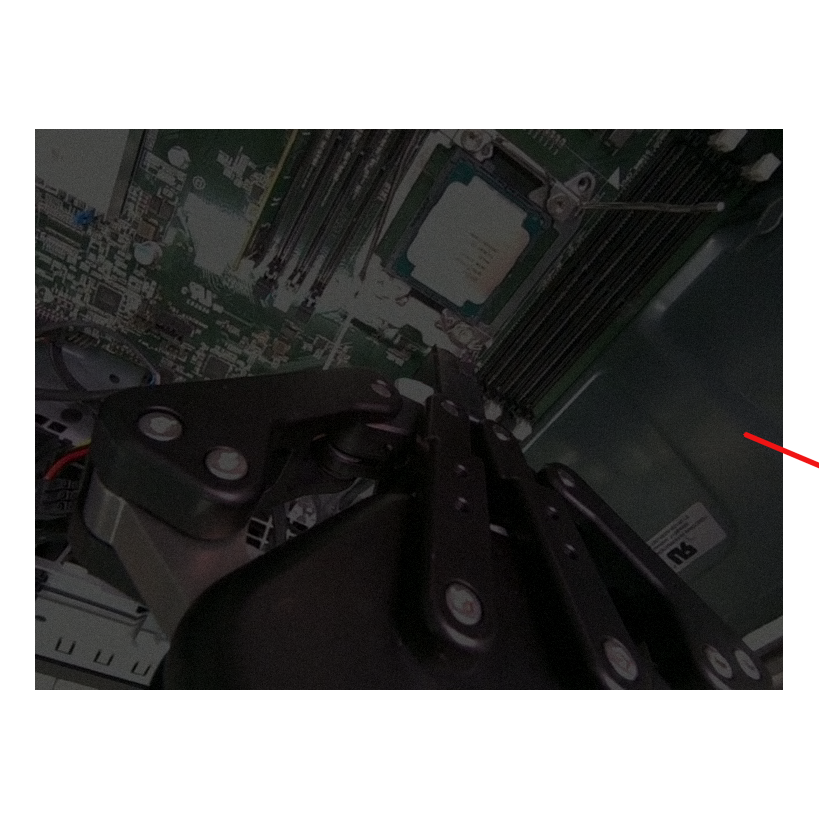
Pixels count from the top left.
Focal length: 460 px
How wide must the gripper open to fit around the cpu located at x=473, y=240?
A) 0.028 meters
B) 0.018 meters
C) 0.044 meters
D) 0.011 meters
C

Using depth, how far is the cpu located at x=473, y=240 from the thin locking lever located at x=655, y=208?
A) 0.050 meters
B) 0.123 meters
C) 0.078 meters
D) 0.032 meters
C

